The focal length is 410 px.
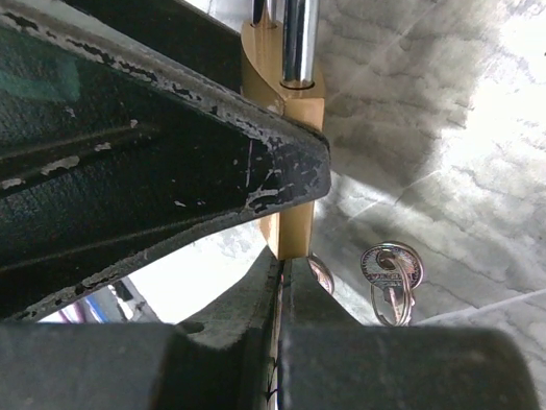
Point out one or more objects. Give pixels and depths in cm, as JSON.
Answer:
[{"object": "padlock", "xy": [294, 219], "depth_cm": 10.7}, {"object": "key", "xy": [391, 280], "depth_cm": 13.0}]

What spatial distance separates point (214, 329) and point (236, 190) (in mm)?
27

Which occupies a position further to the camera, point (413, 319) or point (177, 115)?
point (413, 319)

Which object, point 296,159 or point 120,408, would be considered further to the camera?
point 296,159

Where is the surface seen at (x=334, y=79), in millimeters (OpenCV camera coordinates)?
(19, -38, 123)

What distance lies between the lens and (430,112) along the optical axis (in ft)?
0.344

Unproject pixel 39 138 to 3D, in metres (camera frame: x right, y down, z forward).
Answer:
(-0.037, -0.011, 0.068)

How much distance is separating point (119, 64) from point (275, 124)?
29 mm

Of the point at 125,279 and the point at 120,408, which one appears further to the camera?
the point at 125,279

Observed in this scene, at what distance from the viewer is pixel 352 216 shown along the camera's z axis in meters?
0.136

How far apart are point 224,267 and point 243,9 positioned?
0.120m

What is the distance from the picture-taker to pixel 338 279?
151 mm

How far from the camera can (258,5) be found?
0.367ft

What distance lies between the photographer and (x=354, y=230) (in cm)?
13.8

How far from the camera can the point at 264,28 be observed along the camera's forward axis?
0.361 feet

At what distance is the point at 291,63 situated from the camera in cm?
8.2

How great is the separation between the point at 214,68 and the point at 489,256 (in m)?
0.096

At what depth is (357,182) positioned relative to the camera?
13.0 cm
